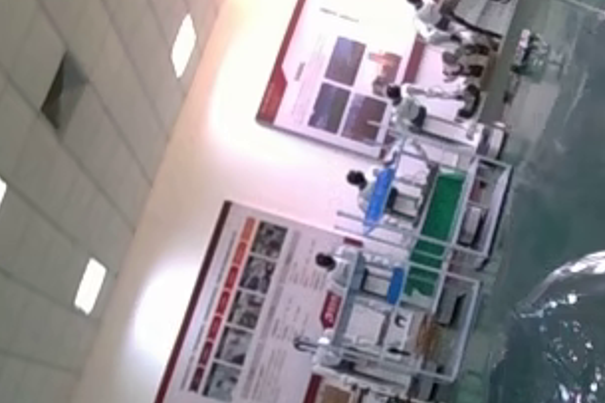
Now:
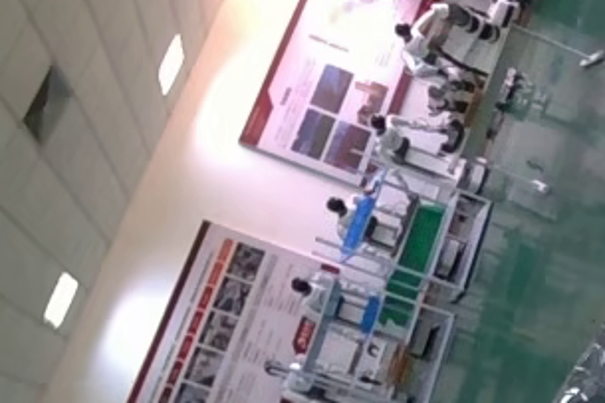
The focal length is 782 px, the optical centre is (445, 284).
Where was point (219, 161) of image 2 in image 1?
[236, 141]
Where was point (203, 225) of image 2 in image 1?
[224, 205]
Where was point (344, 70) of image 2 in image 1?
[356, 41]
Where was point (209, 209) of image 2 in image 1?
[229, 189]
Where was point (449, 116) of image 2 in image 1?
[464, 81]
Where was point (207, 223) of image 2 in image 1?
[228, 203]
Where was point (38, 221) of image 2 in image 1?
[63, 209]
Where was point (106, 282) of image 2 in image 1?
[133, 267]
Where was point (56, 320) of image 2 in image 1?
[87, 307]
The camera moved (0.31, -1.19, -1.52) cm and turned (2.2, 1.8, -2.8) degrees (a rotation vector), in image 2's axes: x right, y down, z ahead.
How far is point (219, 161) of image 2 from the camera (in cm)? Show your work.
Same point in image 1: (236, 141)
Lens distortion: small
With the camera's turn undone = (236, 141) rotated by (-2.2, -1.8, 2.8) degrees = (217, 160)
Disparity in x = 217 - 219 = -2 px, too small to triangulate
Depth ~ 807.1 cm
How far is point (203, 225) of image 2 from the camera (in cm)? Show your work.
Same point in image 1: (224, 205)
Lens distortion: small
With the camera's turn undone = (224, 205) rotated by (-2.2, -1.8, 2.8) degrees = (201, 223)
Disparity in x = 201 - 203 = -2 px, too small to triangulate
Depth ~ 791.4 cm
